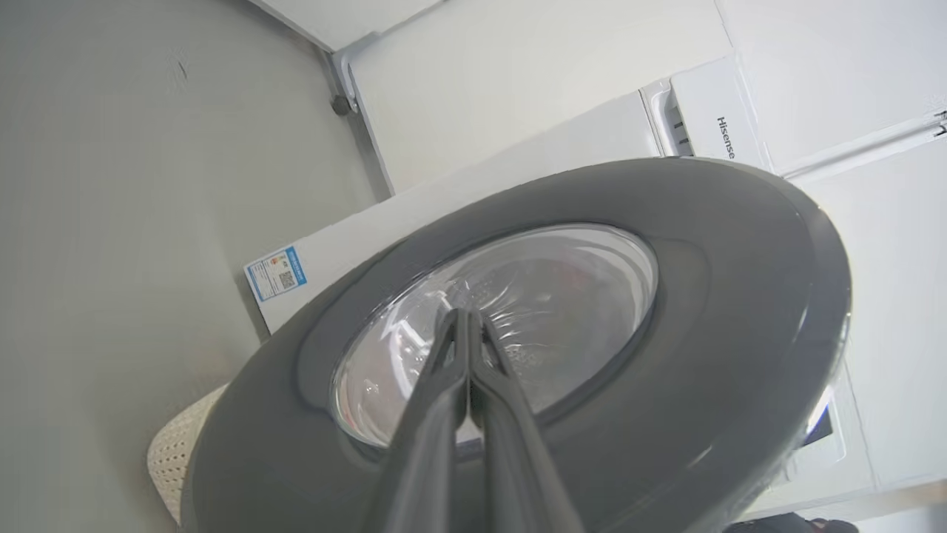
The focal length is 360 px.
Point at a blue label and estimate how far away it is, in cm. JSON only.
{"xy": [276, 275], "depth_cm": 57.8}
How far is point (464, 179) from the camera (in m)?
0.50
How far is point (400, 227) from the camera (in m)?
0.53
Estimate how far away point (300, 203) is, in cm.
77.7
